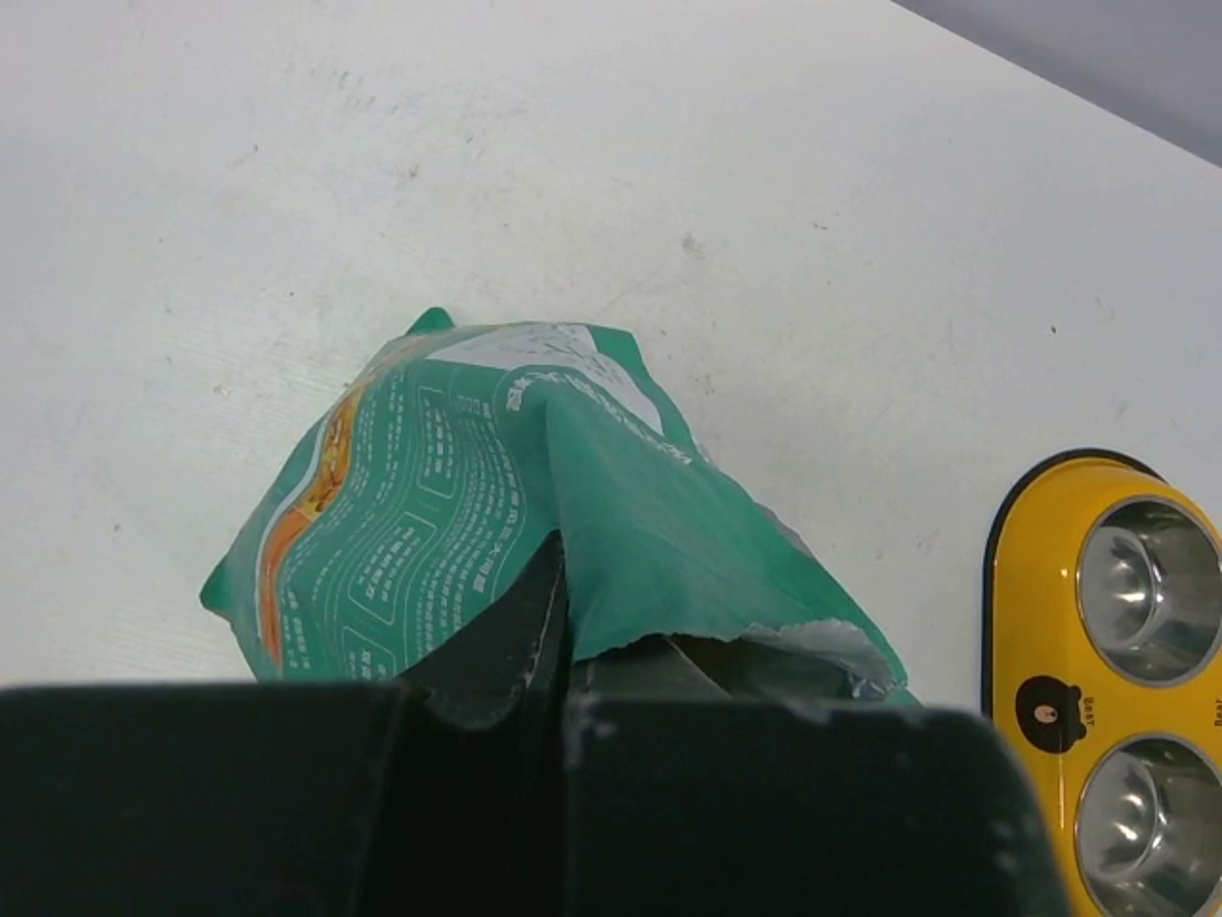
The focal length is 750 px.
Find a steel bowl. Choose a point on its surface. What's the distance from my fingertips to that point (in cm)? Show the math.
Where the fingertips would meet: pixel (581, 553), depth ≈ 14.9 cm
Steel bowl: pixel (1152, 568), depth ≈ 57.8 cm
Ahead = object depth − fingertip depth = 57.8 − 14.9 = 42.9 cm
Right of the fingertips ≈ 43.0 cm
Down from the fingertips ≈ 6.2 cm
Distance = √(ahead² + right² + down²) = √(42.9² + 43.0² + 6.2²) = 61.1 cm
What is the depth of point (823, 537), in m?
0.533
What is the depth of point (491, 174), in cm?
49.8
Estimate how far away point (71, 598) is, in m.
0.419
